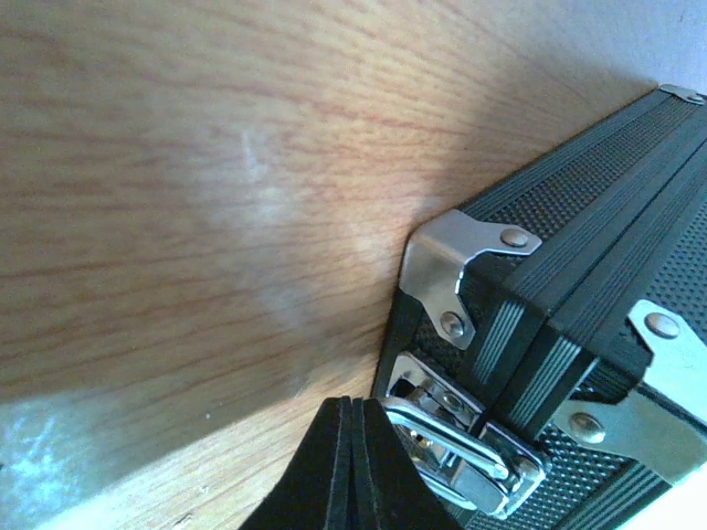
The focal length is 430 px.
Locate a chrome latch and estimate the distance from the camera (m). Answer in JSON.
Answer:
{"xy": [464, 442], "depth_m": 0.097}

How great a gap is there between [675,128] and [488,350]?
0.452 feet

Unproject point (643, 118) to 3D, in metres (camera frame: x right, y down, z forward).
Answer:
(0.115, -0.058, 0.166)

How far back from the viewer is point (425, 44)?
6.5 centimetres

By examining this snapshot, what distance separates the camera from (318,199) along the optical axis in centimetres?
6.6

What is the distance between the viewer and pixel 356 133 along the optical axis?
0.210 ft

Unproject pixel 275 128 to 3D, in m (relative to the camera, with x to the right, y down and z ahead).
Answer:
(-0.009, -0.017, 0.053)

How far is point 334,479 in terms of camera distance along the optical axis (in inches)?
2.47

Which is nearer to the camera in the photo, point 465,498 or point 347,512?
point 347,512

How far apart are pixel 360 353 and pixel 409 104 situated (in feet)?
0.21

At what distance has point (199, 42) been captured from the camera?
0.132ft

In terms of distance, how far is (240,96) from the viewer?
4.7 cm

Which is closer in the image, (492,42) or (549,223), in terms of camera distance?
(492,42)

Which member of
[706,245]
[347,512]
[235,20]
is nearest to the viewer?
[235,20]

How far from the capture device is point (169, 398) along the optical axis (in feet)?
0.21

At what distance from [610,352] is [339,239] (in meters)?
0.05

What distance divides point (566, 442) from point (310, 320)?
5.7 centimetres

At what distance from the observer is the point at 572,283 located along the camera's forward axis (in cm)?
8.6
